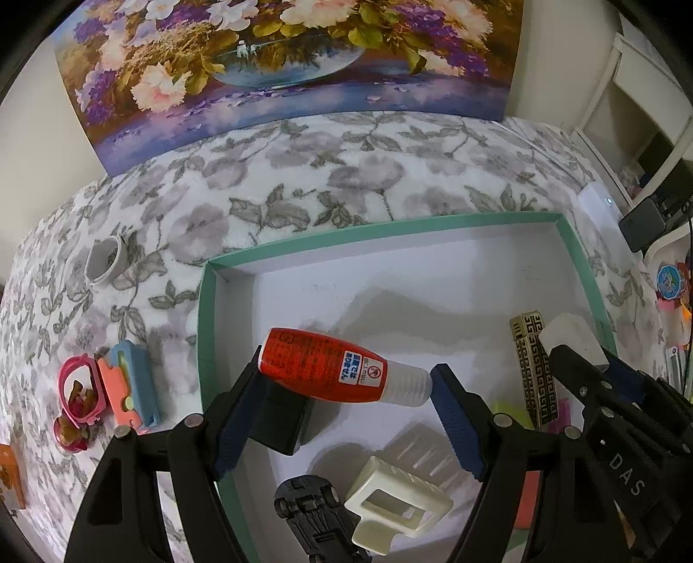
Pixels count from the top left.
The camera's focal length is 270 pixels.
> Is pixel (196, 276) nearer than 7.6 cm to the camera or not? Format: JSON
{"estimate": false}
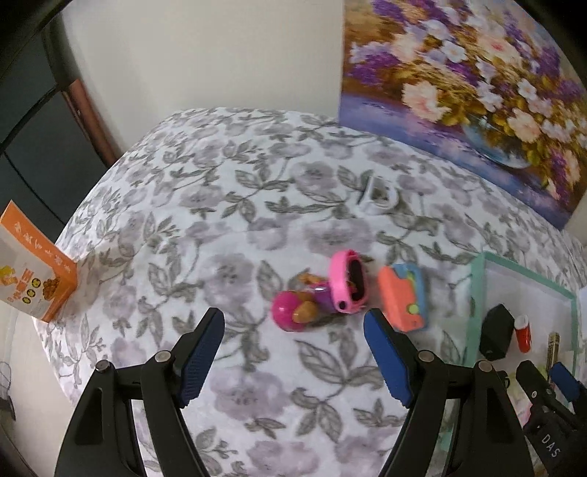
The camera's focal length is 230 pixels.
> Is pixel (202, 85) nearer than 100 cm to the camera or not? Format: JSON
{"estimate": true}
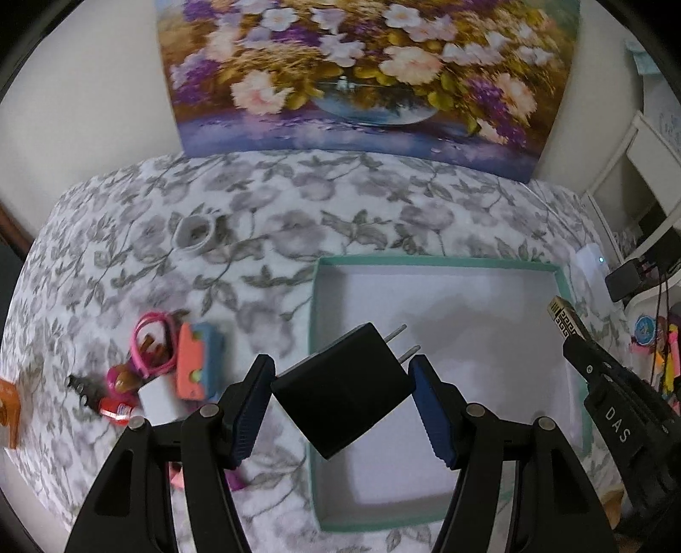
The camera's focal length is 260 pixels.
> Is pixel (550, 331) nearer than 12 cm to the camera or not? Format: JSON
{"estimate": false}
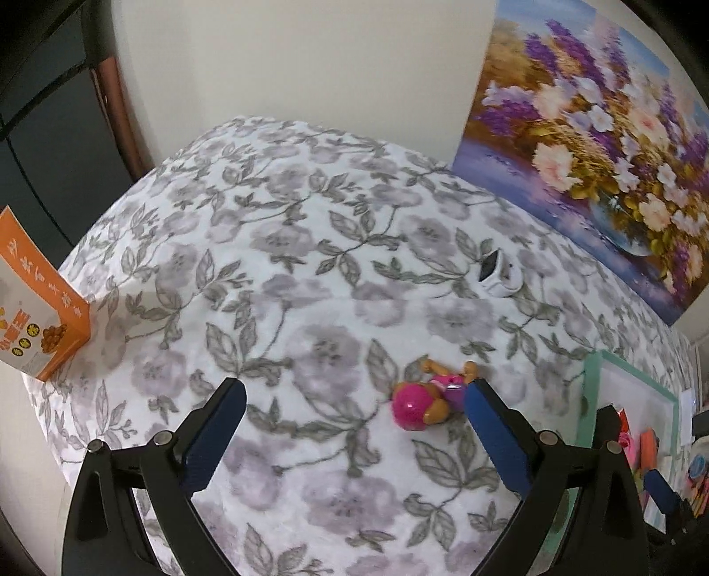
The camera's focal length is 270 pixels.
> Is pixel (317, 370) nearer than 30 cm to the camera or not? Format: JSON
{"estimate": true}
